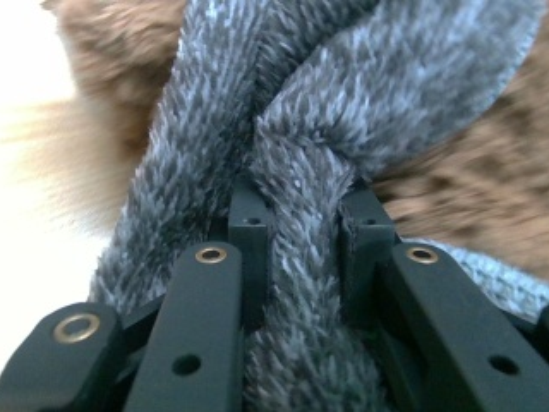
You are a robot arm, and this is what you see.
Prompt: Give me the depth of the point at column 268, row 124. Give it in centimetres. Tell me briefly.
Response: About 9.1 cm.

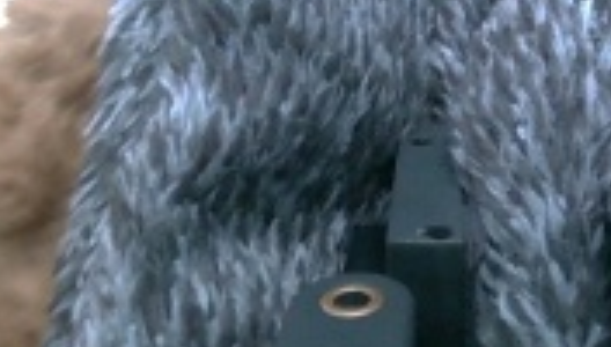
Prompt: Give me the depth of the point at column 591, row 43. Give it in centimetres. Tell me briefly.
Response: About 9.0 cm.

